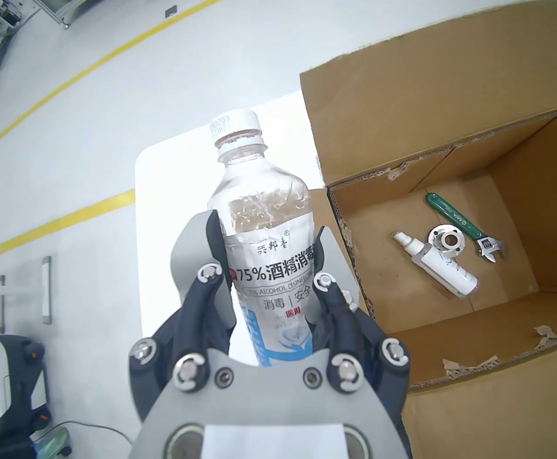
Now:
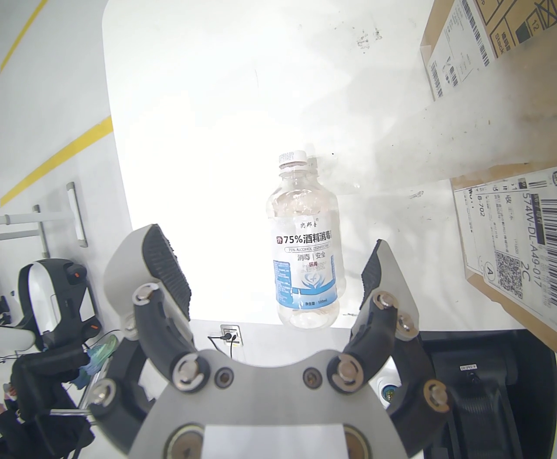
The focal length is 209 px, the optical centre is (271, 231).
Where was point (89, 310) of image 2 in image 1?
[41, 397]
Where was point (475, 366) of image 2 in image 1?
hidden
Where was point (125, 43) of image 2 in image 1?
[153, 185]
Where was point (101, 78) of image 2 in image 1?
[100, 170]
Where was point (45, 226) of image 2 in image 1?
[7, 299]
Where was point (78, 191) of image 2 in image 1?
[53, 266]
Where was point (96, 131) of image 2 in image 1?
[86, 213]
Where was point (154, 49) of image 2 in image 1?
[175, 194]
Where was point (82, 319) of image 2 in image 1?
[32, 407]
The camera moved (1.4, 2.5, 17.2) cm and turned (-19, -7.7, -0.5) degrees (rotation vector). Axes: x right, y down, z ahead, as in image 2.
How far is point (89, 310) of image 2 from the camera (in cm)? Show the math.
Match in image 1: (41, 397)
Lens distortion: too large to triangulate
Depth ≈ 141.7 cm
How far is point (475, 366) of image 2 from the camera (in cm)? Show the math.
Match in image 1: hidden, so can't triangulate
Depth ≈ 49.4 cm
